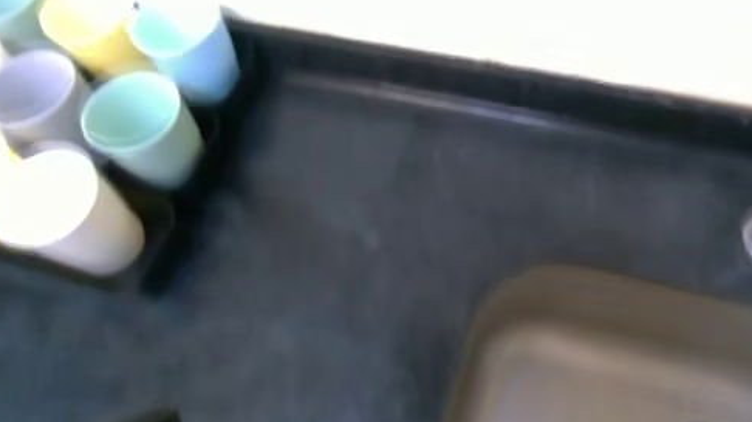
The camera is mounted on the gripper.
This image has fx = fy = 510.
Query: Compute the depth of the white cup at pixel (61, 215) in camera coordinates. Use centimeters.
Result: 36.1 centimeters
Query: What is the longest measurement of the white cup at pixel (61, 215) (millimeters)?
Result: 100 millimeters
